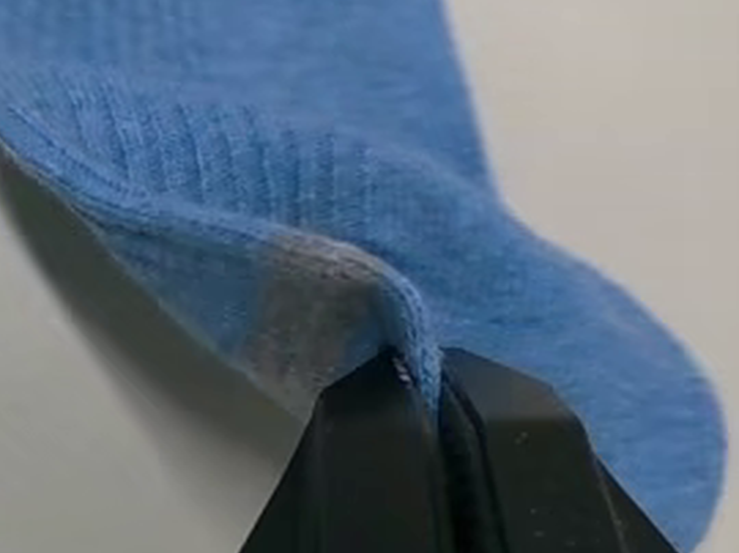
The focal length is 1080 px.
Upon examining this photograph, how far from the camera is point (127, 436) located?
122 mm

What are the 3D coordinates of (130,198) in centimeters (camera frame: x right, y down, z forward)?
(-2.5, -0.8, 10.9)

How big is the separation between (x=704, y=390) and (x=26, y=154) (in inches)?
3.46

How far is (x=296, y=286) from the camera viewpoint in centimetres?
10.2

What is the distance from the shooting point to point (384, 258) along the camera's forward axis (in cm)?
11.6

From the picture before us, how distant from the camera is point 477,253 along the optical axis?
12.1 centimetres

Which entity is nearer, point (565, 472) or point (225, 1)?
point (565, 472)

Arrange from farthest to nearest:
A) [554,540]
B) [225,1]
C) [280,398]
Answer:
[225,1] > [280,398] > [554,540]

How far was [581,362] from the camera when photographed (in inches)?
5.01

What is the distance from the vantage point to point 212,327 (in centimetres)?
11.1

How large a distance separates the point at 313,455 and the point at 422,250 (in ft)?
0.155

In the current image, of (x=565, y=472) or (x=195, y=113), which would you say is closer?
(x=565, y=472)

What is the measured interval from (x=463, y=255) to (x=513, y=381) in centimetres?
3.7

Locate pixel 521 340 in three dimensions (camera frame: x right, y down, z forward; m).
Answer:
(0.017, 0.007, 0.123)

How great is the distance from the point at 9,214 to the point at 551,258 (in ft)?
0.215

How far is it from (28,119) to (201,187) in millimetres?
24

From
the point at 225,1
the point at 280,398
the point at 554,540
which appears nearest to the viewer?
the point at 554,540

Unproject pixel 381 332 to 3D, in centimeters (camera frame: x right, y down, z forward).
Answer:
(0.1, 0.5, 9.9)

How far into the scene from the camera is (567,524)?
6.7 centimetres

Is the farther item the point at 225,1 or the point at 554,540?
the point at 225,1

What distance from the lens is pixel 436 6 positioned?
0.551ft

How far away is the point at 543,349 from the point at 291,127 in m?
0.039

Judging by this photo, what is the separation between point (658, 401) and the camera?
13.2 centimetres
